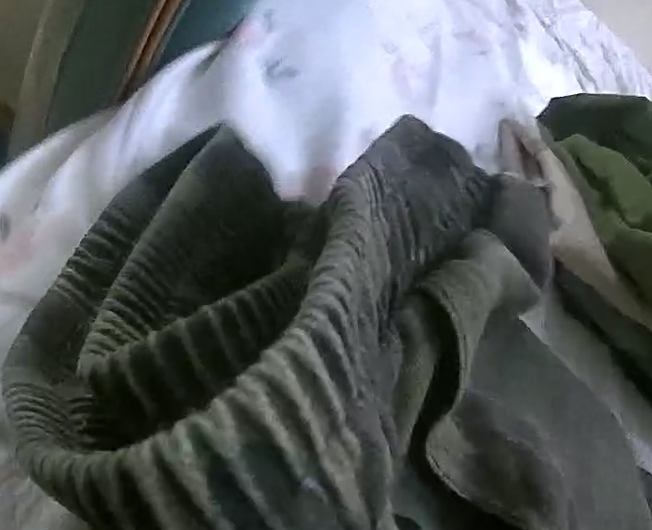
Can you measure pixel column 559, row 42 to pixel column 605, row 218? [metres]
0.566 m.
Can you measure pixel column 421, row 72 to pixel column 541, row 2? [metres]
0.673 m.
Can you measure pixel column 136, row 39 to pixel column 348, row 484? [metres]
0.188 m.
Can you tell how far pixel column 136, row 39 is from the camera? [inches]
7.9 in.
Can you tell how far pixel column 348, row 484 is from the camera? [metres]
0.072 m.
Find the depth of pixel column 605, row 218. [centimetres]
28.0 cm.
